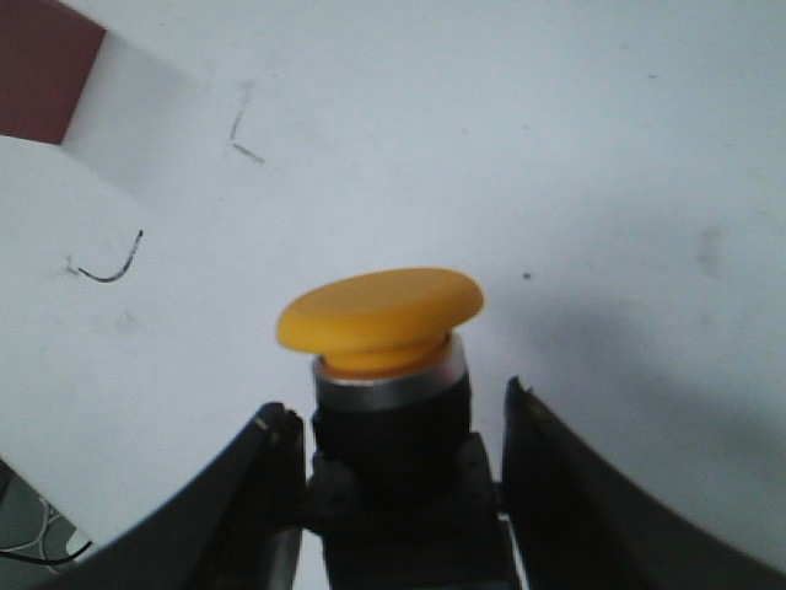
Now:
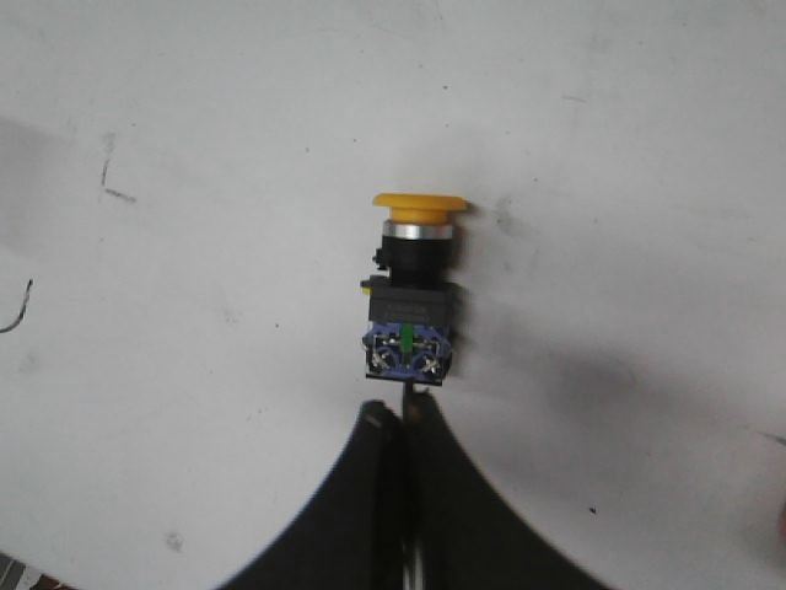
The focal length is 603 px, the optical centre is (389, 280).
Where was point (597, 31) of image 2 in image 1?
out of view
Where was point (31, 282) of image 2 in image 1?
[141, 233]
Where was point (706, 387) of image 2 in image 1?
out of view
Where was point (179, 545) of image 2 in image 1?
hidden
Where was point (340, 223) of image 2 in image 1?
[493, 223]
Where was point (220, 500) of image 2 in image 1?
hidden
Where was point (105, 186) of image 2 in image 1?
[233, 140]
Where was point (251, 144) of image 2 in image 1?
[403, 114]
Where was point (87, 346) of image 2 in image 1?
[187, 312]
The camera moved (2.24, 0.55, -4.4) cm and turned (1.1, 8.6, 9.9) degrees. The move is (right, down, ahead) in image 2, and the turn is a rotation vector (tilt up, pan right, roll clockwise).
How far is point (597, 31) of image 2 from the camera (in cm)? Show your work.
Match in image 1: out of view, so can't triangulate
Estimated depth: about 23.8 cm
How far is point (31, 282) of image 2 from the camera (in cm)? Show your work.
Match in image 1: (141, 233)
Lens distortion: small
Without the rotation = (141, 233) rotated by (-1.1, -8.6, -9.9) degrees = (24, 296)
Parallax in y = 296 - 282 = 14 px
Pixels from centre = 296 - 280 = 16 px
Depth = (focal length * move down - pixels from centre * move ahead) / parallax = (603 * 0.55 - 16 * (-4.4)) / 14 = (331.65 - (-70.4)) / 14 = 402.05 / 14 = 28.7 cm
